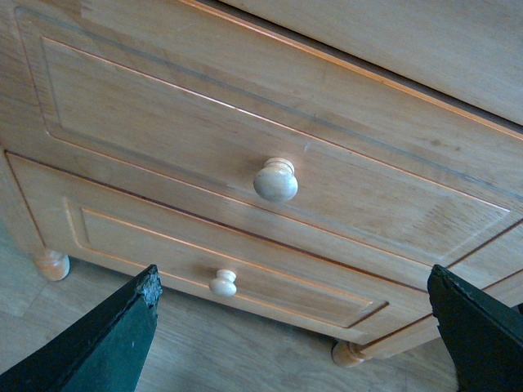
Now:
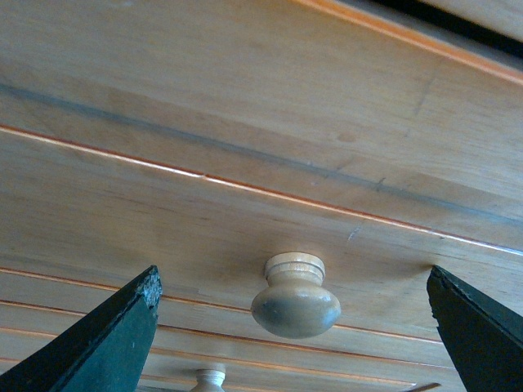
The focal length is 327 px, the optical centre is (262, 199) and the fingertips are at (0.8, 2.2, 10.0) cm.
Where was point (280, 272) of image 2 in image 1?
[269, 165]
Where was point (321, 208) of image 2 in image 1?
[290, 129]
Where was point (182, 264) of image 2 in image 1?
[221, 163]
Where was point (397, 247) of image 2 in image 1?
[330, 158]
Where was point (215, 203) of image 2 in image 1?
[240, 123]
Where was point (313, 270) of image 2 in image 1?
[286, 167]
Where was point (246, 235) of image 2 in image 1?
[254, 144]
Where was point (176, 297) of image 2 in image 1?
[214, 191]
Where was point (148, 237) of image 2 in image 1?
[206, 142]
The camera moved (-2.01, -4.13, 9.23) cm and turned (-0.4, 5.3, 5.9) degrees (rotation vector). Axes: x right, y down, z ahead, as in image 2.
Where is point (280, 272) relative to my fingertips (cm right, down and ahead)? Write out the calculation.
Match in image 1: (269, 165)
Lens distortion: small
Without the rotation = (269, 165) rotated by (0.4, -5.3, -5.9) degrees = (235, 164)
Shift in y = 164 - 272 = -108 px
Pixels from centre = 164 - 199 = -35 px
Depth = (focal length * move down - pixels from centre * move ahead) / shift = (327 * (-4.13) - (-35) * 9.23) / (-108) = (-1350.51 - (-323.05)) / (-108) = -1027.46 / (-108) = 9.5 cm
Right of the camera = (x - centre x) * depth / focal length = (280 - 262) * 9.5 / 327 = 0.5 cm
Down from the camera = (y - centre y) * depth / focal length = (272 - 199) * 9.5 / 327 = 2.1 cm
From the fingertips = (right, down, depth) - fingertips = (0.5, 2.1, 9.5) - (0.8, 2.2, 10.0) = (-0.3, -0.1, -0.5) cm
Between the fingers? yes
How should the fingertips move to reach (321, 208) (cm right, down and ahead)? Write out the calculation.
Match in image 1: (290, 129)
Lens distortion: small
Without the rotation = (290, 129) rotated by (0.4, -5.3, -5.9) degrees = (252, 126)
Shift in y = 126 - 208 = -82 px
Pixels from centre = 126 - 199 = -73 px
Depth = (focal length * move down - pixels from centre * move ahead) / shift = (327 * (-4.13) - (-73) * 9.23) / (-82) = (-1350.51 - (-673.79)) / (-82) = -676.72 / (-82) = 8.3 cm
Right of the camera = (x - centre x) * depth / focal length = (321 - 262) * 8.3 / 327 = 1.5 cm
Down from the camera = (y - centre y) * depth / focal length = (208 - 199) * 8.3 / 327 = 0.2 cm
From the fingertips = (right, down, depth) - fingertips = (1.5, 0.2, 8.3) - (0.8, 2.2, 10.0) = (0.7, -2.0, -1.7) cm
Between the fingers? no
